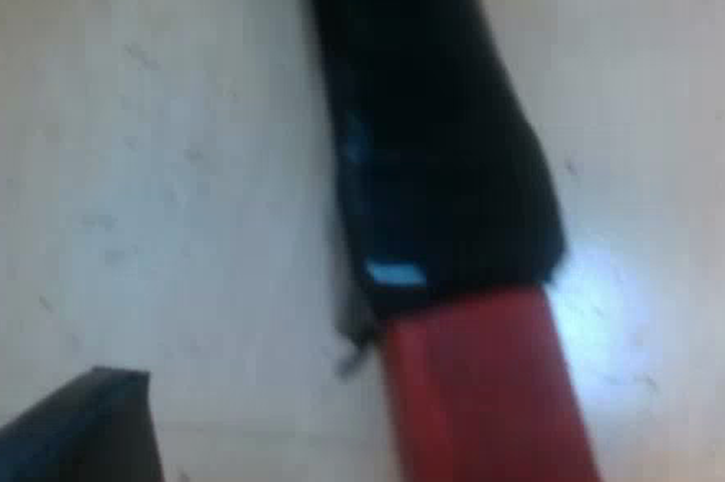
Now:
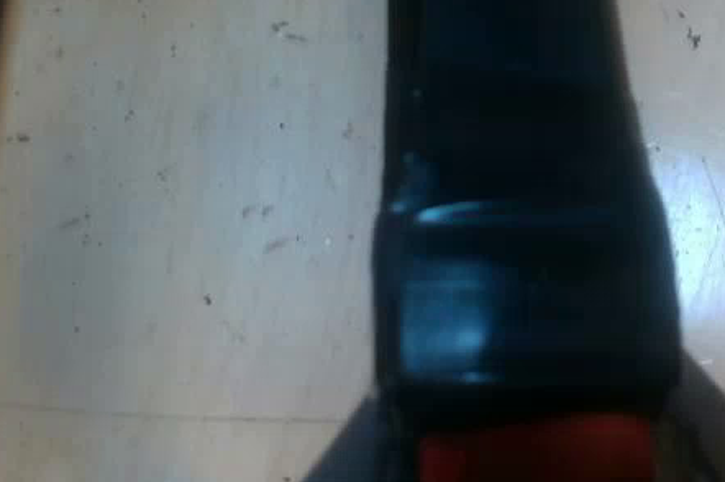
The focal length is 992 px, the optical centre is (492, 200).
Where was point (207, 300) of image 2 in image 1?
[45, 306]
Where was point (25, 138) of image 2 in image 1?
out of view
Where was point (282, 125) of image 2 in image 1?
[128, 143]
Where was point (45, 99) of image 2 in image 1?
out of view
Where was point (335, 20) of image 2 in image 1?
[187, 50]
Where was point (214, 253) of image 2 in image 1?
[49, 259]
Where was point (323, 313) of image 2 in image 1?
[151, 322]
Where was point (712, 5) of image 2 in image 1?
[532, 63]
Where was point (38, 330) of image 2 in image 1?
out of view
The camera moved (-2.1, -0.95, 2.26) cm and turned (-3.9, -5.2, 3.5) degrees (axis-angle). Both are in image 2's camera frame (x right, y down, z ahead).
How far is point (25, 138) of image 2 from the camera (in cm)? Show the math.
Match in image 1: out of view, so can't triangulate
Depth ~ 25.2 cm
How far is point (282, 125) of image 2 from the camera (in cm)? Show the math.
Match in image 1: (128, 143)
Lens distortion: small
With the camera's turn undone = (128, 143) rotated by (3.9, 5.2, -3.5) degrees = (221, 97)
Shift in x = 221 - 282 = -61 px
Pixels from centre = 221 - 492 = -271 px
Depth = (focal length * move right - pixels from centre * move ahead) / shift = (992 * (-2.1) - (-271) * 2.26) / (-61) = (-2083.2 - (-612.46)) / (-61) = -1470.74 / (-61) = 24.1 cm
